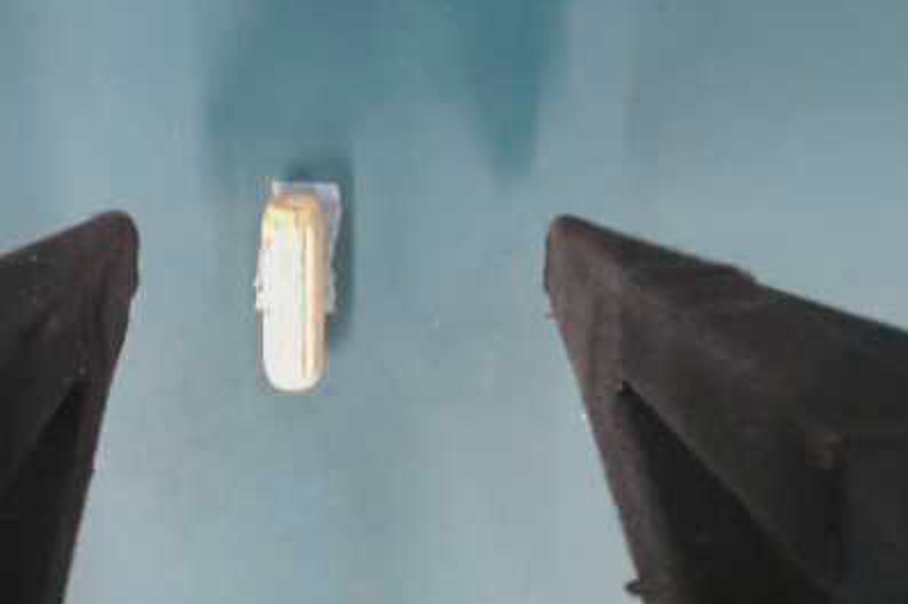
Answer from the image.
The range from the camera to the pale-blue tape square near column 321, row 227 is 15.6 centimetres.
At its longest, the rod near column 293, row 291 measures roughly 2.3 centimetres.
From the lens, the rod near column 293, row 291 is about 15.8 centimetres away.
